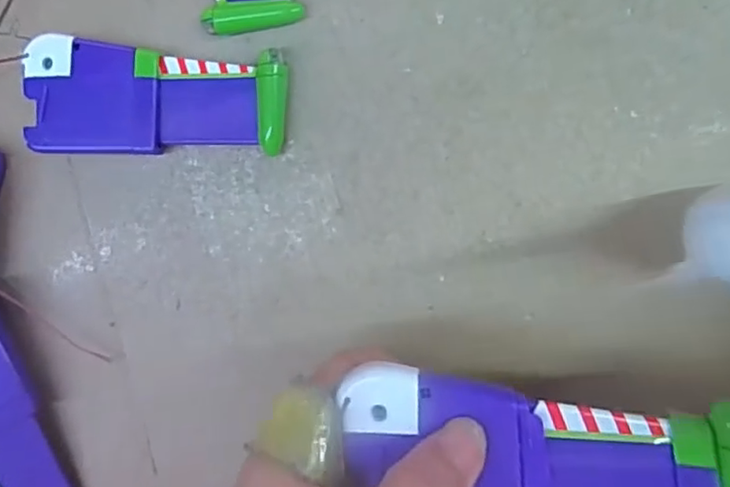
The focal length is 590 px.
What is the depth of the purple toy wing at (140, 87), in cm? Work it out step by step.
Opposite edges: (22, 88), (289, 90)
True span ≈ 11.8 cm
Span in pixels = √((289 - 22)² + (90 - 88)²) = 267 px
Depth = focal length · true span / span in pixels = 590 · 11.8 / 267 = 26.1 cm
